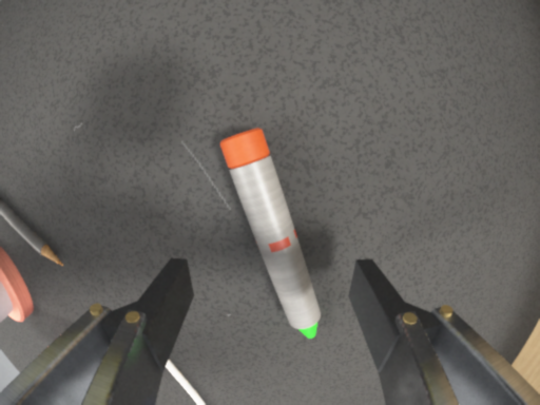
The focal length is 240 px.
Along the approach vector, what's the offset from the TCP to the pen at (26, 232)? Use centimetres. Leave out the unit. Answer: 1.6
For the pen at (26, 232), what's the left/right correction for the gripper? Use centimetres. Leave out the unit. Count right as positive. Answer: -18.3
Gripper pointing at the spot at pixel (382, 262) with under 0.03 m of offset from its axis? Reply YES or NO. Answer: NO
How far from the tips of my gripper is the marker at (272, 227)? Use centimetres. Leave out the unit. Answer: 2.4
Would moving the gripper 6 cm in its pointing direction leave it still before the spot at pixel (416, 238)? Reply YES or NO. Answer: NO
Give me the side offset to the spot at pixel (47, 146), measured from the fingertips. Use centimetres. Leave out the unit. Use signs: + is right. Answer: -14.2
